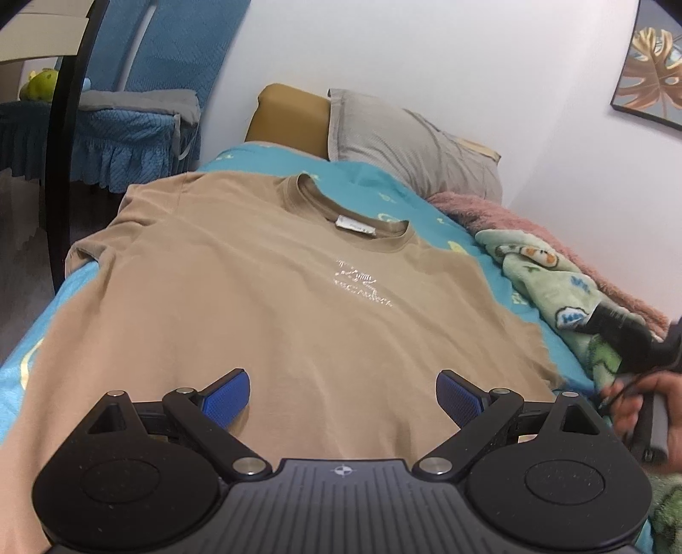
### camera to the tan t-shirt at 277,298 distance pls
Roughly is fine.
25 centimeters.

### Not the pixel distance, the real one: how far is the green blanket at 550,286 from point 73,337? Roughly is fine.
75 centimeters.

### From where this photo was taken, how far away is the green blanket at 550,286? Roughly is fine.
58 centimeters.

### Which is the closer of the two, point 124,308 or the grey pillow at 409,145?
Point 124,308.

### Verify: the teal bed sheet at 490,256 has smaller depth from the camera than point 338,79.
Yes.

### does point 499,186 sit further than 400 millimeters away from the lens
Yes.

